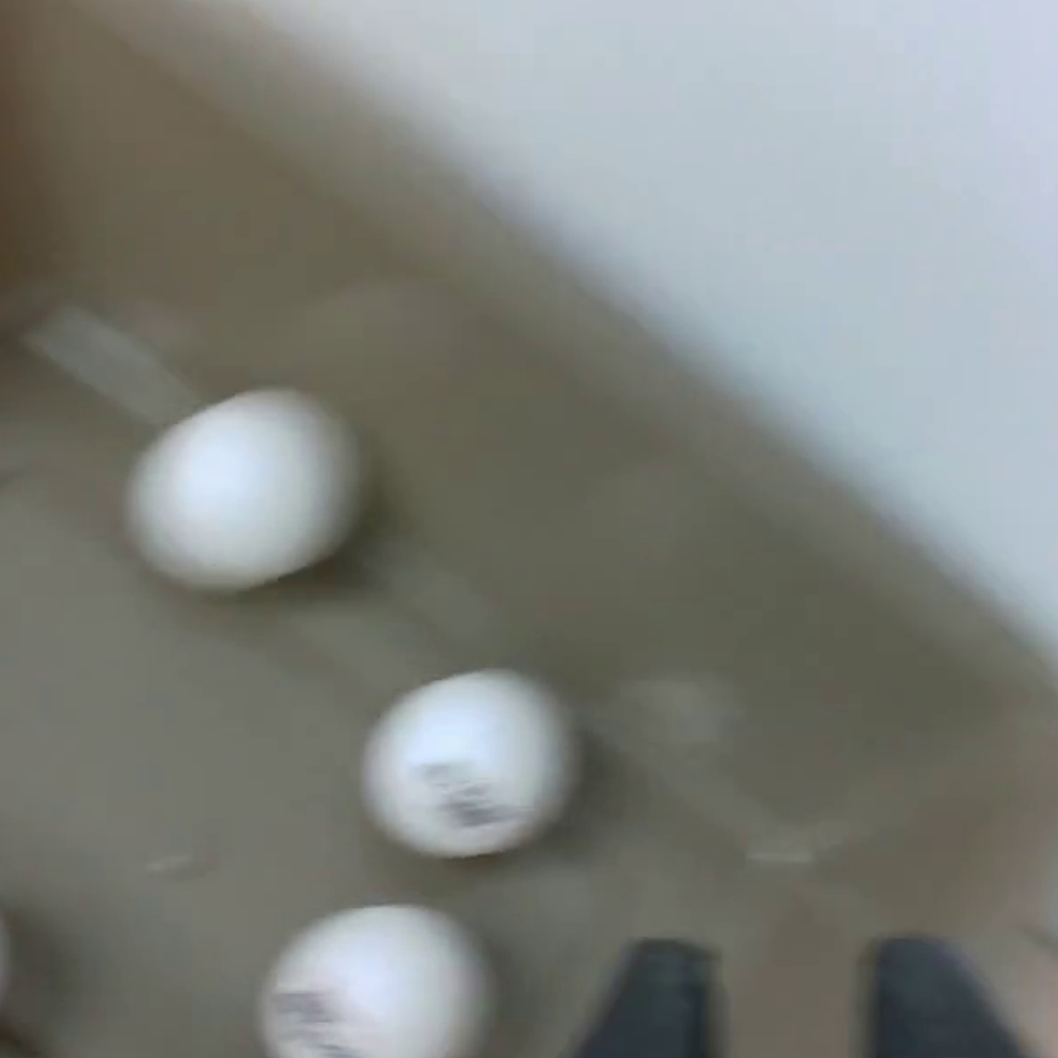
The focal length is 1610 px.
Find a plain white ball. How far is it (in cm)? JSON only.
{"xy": [250, 478], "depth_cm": 34.8}
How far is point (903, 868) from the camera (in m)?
0.352
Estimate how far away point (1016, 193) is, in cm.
27.8
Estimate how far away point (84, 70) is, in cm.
31.8
